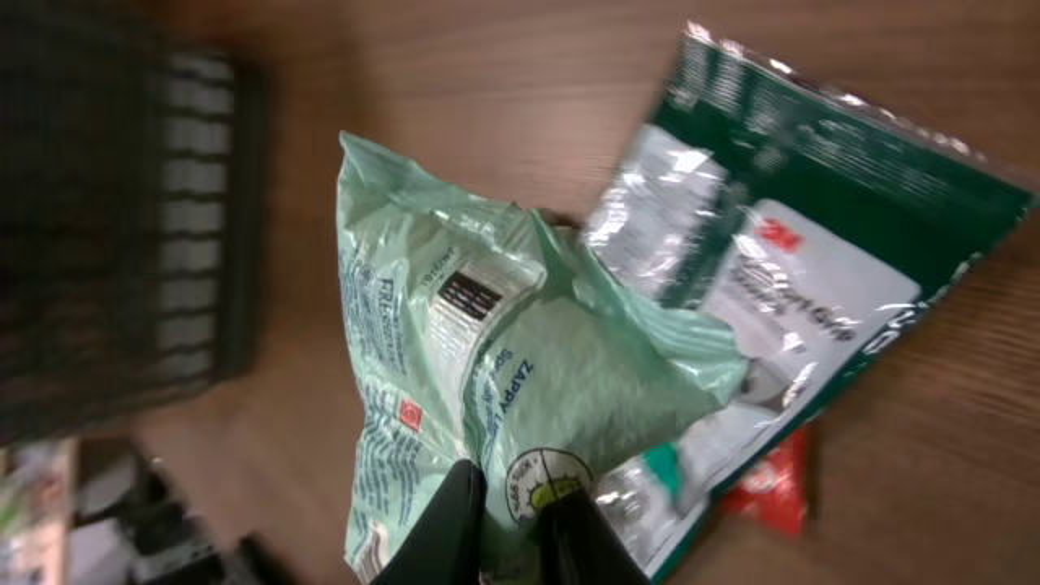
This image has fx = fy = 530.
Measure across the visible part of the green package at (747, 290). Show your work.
Actual size ≈ 13.5 cm
Edges: (621, 164), (844, 387)
Size in the image = sqrt((844 - 621)^2 + (387 - 164)^2) = 315 px
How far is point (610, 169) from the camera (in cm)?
27.8
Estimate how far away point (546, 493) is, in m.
0.078
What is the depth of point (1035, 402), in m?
0.176
